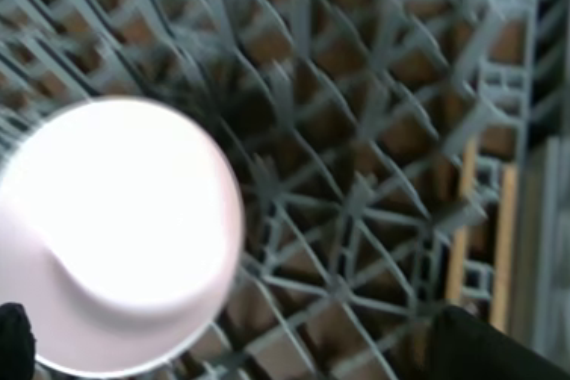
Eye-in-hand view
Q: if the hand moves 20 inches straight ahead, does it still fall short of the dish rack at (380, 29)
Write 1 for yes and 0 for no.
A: 0
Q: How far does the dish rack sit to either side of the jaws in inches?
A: right: 4
